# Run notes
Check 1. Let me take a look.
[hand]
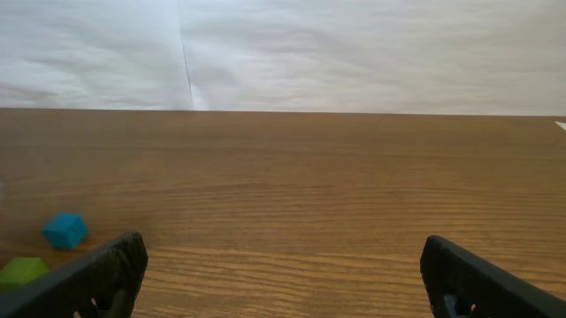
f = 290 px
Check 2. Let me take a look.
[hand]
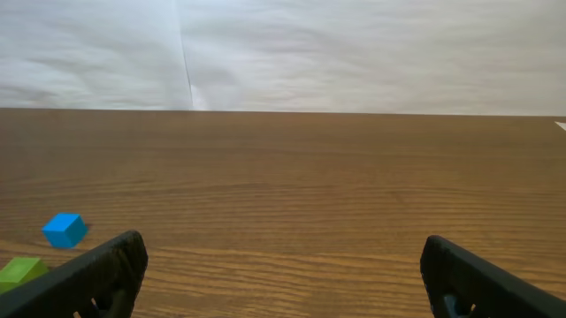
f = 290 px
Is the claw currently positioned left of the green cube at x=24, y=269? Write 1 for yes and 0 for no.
0
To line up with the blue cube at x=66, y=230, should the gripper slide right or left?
left
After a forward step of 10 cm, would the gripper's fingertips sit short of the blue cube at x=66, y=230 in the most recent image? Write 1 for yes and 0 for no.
1
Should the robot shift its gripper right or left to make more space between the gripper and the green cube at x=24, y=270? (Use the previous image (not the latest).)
right
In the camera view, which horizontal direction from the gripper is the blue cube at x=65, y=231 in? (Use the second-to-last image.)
left
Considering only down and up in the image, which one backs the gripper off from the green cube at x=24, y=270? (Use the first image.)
up
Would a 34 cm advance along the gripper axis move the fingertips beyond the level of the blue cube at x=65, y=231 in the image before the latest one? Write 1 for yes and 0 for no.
1
